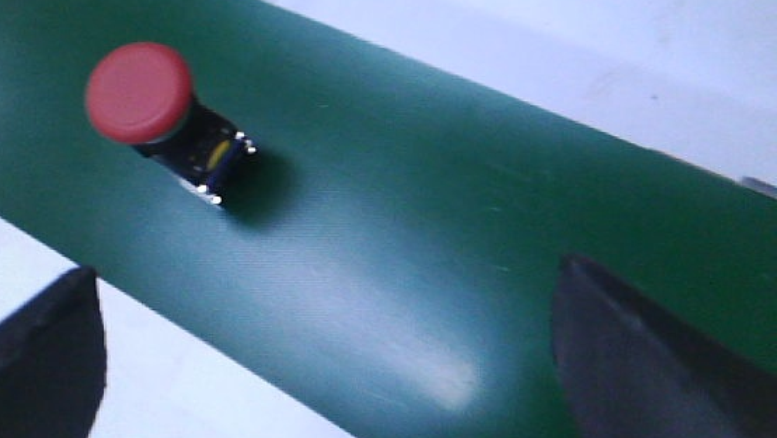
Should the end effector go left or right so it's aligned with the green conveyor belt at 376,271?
right
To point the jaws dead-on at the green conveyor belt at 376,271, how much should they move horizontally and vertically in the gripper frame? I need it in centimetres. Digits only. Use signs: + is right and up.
(1.7, -7.7)
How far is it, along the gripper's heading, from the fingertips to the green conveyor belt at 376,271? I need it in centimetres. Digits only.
13.5
